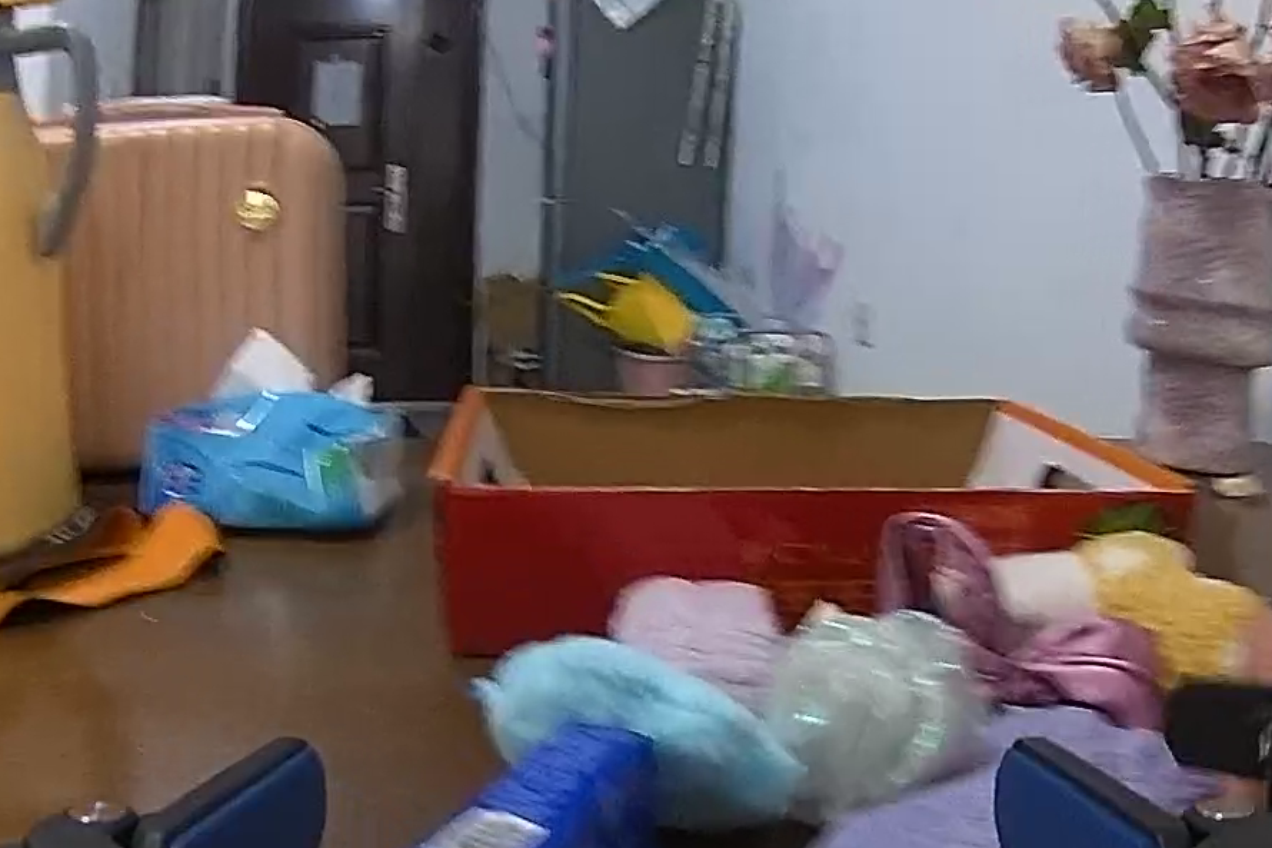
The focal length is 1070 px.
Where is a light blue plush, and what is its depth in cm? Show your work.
Location: (728, 772)
Edges: (494, 674), (792, 795)
Size in pixels = √((792 − 494)² + (795 − 674)²) = 322 px
Physical size ≈ 8.4 cm
Depth = focal length × physical size / size in pixels = 1070 × 8.4 / 322 = 27.9 cm
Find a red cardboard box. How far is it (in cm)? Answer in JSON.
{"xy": [562, 502], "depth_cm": 40.4}
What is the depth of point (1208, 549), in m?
0.587
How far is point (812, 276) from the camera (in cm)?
247.7
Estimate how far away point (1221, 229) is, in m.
0.736
